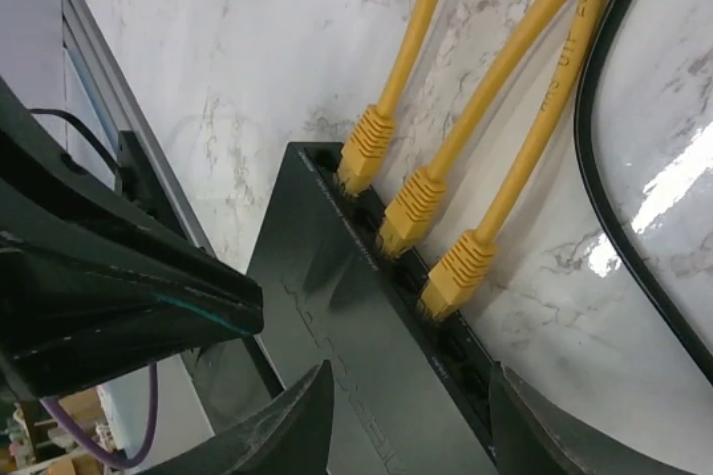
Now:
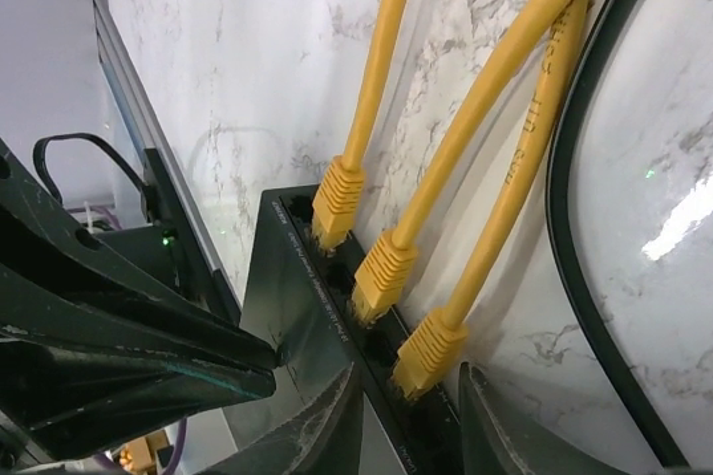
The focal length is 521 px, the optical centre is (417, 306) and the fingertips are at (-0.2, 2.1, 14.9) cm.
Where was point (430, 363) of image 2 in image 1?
[463, 278]
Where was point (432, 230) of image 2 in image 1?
[458, 169]
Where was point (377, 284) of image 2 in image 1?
[410, 215]
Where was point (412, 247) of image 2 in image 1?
[443, 181]
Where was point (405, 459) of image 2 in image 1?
[437, 368]
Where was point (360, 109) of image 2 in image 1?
[401, 56]
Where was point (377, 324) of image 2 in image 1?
[401, 259]
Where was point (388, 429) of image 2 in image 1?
[419, 342]
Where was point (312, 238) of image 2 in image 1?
[338, 184]
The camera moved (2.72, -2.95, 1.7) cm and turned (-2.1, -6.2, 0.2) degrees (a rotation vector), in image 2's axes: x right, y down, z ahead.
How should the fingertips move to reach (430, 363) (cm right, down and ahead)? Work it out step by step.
Same point in image 1: (463, 278)
Lens distortion: small
Without the rotation = (463, 278) rotated by (2.1, 6.2, -0.2) degrees = (521, 258)
Parallax in y = 258 − 363 = -105 px
Pixels from centre = 258 − 306 = -48 px
Depth = (focal length × move down − pixels from centre × move ahead) ÷ parallax = (521 × (-2.95) − (-48) × 1.7) ÷ (-105) = (-1536.95 − (-81.6)) ÷ (-105) = -1455.35 ÷ (-105) = 13.9 cm
Right of the camera = (x − centre x) × depth ÷ focal length = (430 − 417) × 13.9 ÷ 521 = 0.3 cm
Down from the camera = (y − centre y) × depth ÷ focal length = (363 − 306) × 13.9 ÷ 521 = 1.5 cm
Offset = (right, down, depth) − fingertips = (0.3, 1.5, 13.9) − (-0.2, 2.1, 14.9) = (0.5, -0.6, -1.0) cm
Is that point where the fingertips would close? maybe
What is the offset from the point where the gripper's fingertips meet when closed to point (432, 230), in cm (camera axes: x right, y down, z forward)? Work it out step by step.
Same point in image 1: (458, 169)
Lens distortion: small
Without the rotation = (458, 169) rotated by (2.1, 6.2, -0.2) degrees = (516, 146)
Parallax in x = 516 − 432 = 84 px
Pixels from centre = 516 − 417 = 99 px
Depth = (focal length × move right − pixels from centre × move ahead) ÷ parallax = (521 × 2.72 − 99 × 1.7) ÷ 84 = (1417.12 − 168.3) ÷ 84 = 1248.82 ÷ 84 = 14.9 cm
Right of the camera = (x − centre x) × depth ÷ focal length = (432 − 417) × 14.9 ÷ 521 = 0.4 cm
Down from the camera = (y − centre y) × depth ÷ focal length = (230 − 306) × 14.9 ÷ 521 = -2.2 cm
Offset = (right, down, depth) − fingertips = (0.4, -2.2, 14.9) − (-0.2, 2.1, 14.9) = (0.6, -4.3, 0.0) cm
Is that point where the fingertips would close? no
